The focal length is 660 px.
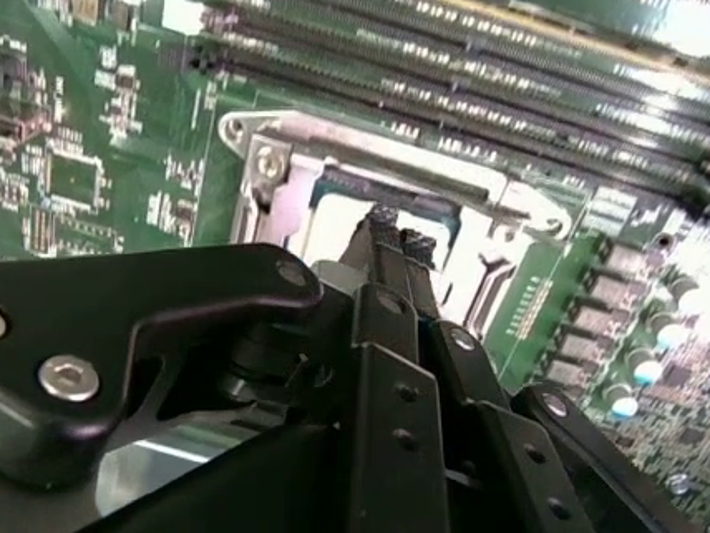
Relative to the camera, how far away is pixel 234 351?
0.104 metres

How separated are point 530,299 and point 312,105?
0.087 metres

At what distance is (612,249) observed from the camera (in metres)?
0.187

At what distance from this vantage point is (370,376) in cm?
9.0

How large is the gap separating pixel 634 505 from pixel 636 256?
10.3 centimetres

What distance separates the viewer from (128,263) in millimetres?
93

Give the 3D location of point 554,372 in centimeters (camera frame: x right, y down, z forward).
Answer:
(6.2, 3.3, 20.6)

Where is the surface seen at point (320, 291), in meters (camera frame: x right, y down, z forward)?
(-0.006, 0.004, 0.114)

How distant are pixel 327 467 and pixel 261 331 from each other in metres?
0.031

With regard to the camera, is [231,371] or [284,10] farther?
[284,10]

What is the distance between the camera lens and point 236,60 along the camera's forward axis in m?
0.173

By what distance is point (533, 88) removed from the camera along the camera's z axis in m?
0.173

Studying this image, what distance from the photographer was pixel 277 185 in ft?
0.616

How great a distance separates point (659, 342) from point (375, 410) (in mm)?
151

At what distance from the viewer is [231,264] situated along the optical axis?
0.346ft

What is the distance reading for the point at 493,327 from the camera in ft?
0.682

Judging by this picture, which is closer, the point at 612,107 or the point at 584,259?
the point at 612,107

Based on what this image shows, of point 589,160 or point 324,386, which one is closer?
point 324,386

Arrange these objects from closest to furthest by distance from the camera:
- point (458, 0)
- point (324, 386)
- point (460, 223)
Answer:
point (324, 386) → point (458, 0) → point (460, 223)

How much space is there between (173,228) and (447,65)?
0.093 m

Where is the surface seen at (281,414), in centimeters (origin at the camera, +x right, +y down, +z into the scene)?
(-1.2, 2.5, 10.9)

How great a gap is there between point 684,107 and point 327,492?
145mm

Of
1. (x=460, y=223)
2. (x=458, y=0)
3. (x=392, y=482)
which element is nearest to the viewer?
(x=392, y=482)
